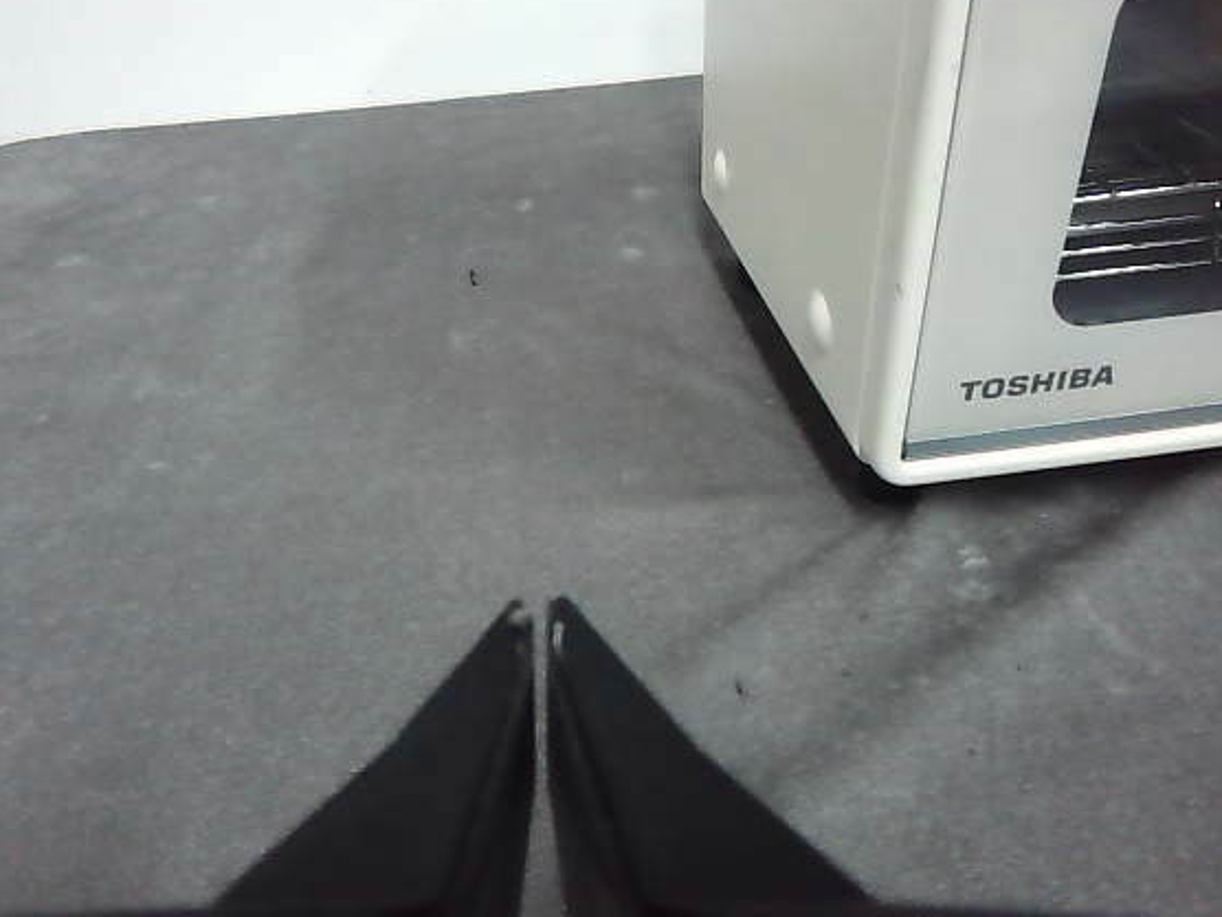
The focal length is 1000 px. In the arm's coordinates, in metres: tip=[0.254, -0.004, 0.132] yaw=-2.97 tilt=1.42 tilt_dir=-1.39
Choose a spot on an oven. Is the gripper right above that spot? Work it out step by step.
Oven: at (812, 126)
Spot straight below the gripper: below the image
Offset right in the image ~ 0.080 m
Offset up in the image ~ 0.184 m
Image right, in the arm's axes = (cos(yaw), sin(yaw)) = (cos(-2.97), sin(-2.97)) = (-0.985, -0.171)
Image up, in the arm's axes = (-sin(yaw), cos(yaw)) = (0.171, -0.985)
Move = offset right * image right + offset up * image up = 0.080 * (-0.985, -0.171) + 0.184 * (0.171, -0.985) = (-0.047, -0.195) m
Target = tip + move = (0.254, -0.004) + (-0.047, -0.195) = (0.207, -0.199) m
Distance to move = sqrt((-0.047)**2 + (-0.195)**2) = 0.201 m
Lined up (within 0.02 m)? 0.201 >= 0.02, so no
